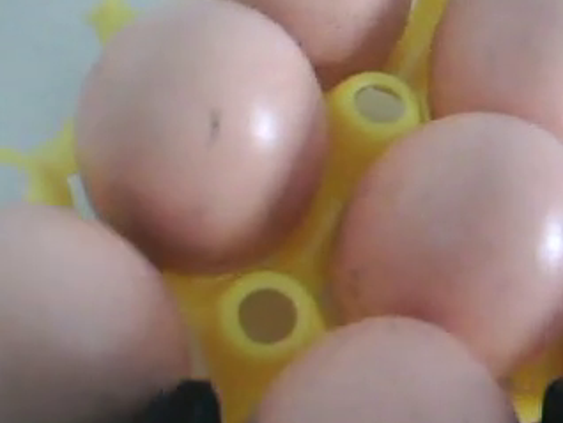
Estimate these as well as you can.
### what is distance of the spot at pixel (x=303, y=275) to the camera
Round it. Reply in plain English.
The spot at pixel (x=303, y=275) has a depth from the camera of 5 inches.

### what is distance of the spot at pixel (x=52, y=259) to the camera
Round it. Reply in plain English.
The spot at pixel (x=52, y=259) has a depth from the camera of 5 inches.

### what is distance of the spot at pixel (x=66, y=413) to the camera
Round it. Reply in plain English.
The spot at pixel (x=66, y=413) has a depth from the camera of 4 inches.

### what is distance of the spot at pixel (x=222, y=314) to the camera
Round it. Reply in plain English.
The spot at pixel (x=222, y=314) has a depth from the camera of 5 inches.

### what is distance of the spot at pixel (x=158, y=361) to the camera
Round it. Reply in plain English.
The spot at pixel (x=158, y=361) has a depth from the camera of 5 inches.

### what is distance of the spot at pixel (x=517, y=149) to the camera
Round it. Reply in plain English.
The spot at pixel (x=517, y=149) has a depth from the camera of 5 inches.

